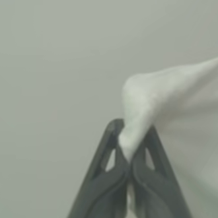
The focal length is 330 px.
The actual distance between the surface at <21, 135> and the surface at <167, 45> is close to 28.6 cm.
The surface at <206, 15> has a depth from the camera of 56.0 cm.
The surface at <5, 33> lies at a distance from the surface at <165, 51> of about 26.6 cm.
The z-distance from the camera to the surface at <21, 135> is 51.4 cm.
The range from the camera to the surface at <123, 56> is 55.0 cm.
